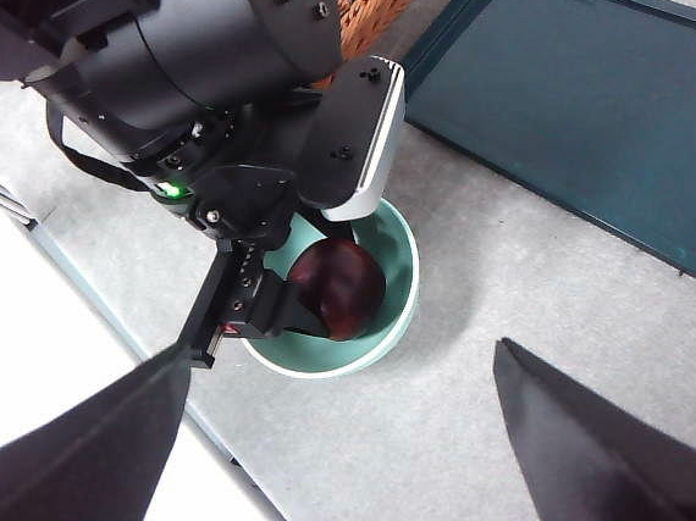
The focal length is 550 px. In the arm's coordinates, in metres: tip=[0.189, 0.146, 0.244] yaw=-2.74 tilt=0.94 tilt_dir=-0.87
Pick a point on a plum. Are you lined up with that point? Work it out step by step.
Plum: pixel (338, 288)
Going straight down, the gripper lands at: (488, 463)
Error right in the image ≈ -0.058 m
Error up in the image ≈ 0.079 m
Image right, in the arm's axes = (cos(yaw), sin(yaw)) = (cos(-2.74), sin(-2.74)) = (-0.920, -0.391)
Image up, in the arm's axes = (-sin(yaw), cos(yaw)) = (0.391, -0.920)
Move = error right × image right + error up × image up = -0.058 × (-0.920, -0.391) + 0.079 × (0.391, -0.920) = (0.084, -0.050) m
New position = tip + move = (0.189, 0.146) + (0.084, -0.050) = (0.273, 0.096) m
Length of the move = √(0.084² + (-0.050)²) = 0.098 m
Lined up (within 0.02 m)? 0.098 ≥ 0.02, so no
